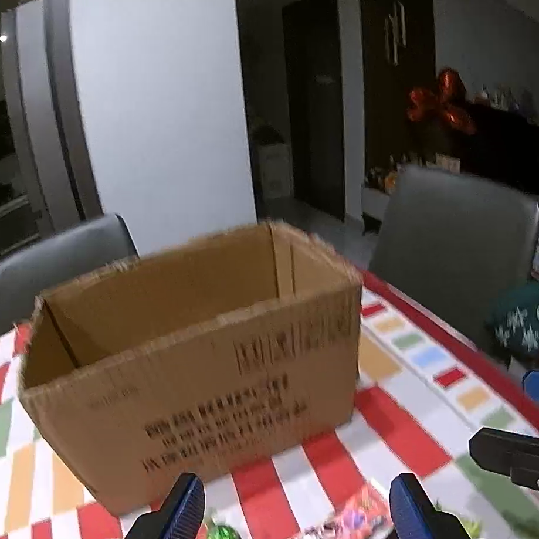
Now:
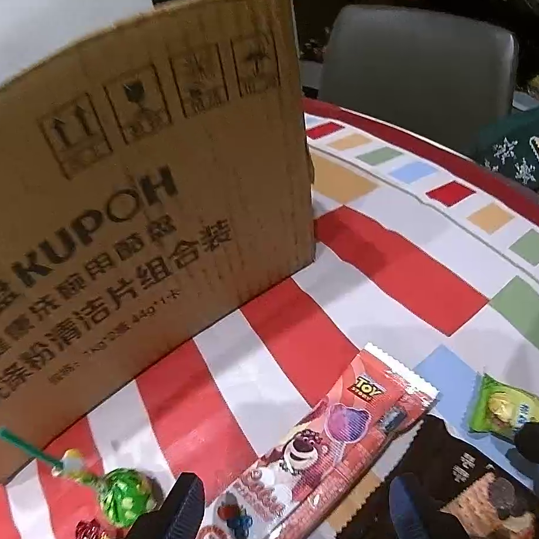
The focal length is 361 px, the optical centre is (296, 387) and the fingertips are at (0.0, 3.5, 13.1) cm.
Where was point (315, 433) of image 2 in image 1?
[335, 522]
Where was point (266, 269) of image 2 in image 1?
[321, 425]
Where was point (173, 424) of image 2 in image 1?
[254, 505]
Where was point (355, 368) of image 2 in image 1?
[362, 492]
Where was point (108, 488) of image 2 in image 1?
[217, 532]
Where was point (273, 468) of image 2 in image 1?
[310, 537]
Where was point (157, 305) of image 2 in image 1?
[260, 438]
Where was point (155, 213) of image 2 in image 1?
[275, 395]
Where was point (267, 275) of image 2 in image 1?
[321, 428]
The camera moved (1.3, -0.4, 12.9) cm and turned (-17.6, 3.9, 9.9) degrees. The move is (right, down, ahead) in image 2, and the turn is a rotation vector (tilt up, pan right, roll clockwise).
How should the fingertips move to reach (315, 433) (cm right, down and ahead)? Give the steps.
In image 1: (335, 522)
Lens distortion: too large to triangulate
Depth ≈ 14.0 cm
Right of the camera = (x − centre x) × depth / focal length = (315 − 296) × 14.0 / 361 = 0.7 cm
Down from the camera = (y − centre y) × depth / focal length = (433 − 387) × 14.0 / 361 = 1.8 cm
Offset = (right, down, depth) − fingertips = (0.7, 1.8, 14.0) − (0.0, 3.5, 13.1) = (0.7, -1.7, 0.9) cm
Is that point where the fingertips would close? maybe
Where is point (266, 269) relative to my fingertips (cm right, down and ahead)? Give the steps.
In image 1: (321, 425)
Lens distortion: too large to triangulate
Depth ≈ 17.5 cm
Right of the camera ≈ -1.5 cm
Down from the camera ≈ -6.0 cm
Offset = (right, down, depth) − fingertips = (-1.5, -6.0, 17.5) − (0.0, 3.5, 13.1) = (-1.5, -9.5, 4.4) cm
Is that point where the fingertips would close? no
